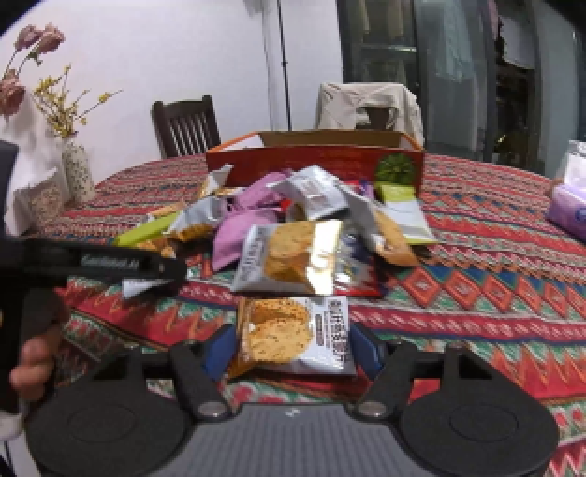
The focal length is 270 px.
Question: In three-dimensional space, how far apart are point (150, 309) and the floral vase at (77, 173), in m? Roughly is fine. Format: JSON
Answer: {"value_m": 0.58}

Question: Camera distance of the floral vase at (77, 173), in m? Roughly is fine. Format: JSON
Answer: {"value_m": 0.49}

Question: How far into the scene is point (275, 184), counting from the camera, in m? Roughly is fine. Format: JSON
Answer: {"value_m": 0.26}

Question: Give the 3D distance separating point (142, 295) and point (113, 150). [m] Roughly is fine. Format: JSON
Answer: {"value_m": 0.80}

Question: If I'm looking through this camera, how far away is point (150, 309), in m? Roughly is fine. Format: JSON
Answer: {"value_m": 0.20}

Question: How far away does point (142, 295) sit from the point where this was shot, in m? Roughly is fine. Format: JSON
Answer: {"value_m": 0.22}

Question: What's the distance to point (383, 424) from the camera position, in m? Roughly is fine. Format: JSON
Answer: {"value_m": 0.05}

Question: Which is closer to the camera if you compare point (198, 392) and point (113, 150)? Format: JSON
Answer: {"value": "point (198, 392)"}

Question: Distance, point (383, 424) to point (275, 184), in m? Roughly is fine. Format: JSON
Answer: {"value_m": 0.24}

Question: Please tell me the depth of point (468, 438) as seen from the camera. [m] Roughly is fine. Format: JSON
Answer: {"value_m": 0.04}

